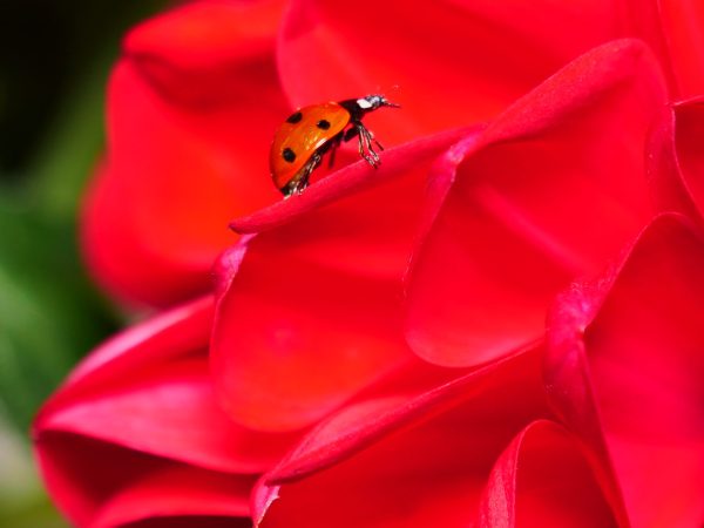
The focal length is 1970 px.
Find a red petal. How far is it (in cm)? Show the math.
Position in the image: (533, 207)
Edges: (422, 357), (645, 49)
Apparent size = sqrt((645 - 422)**2 + (357 - 49)**2) = 380 px
True size ~ 2.2 cm
Depth = focal length * true size / apparent size = 1970 * 2.2 / 380 = 11.4 cm
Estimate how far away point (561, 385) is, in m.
0.10
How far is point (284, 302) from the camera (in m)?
0.12
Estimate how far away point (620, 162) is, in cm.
11.5
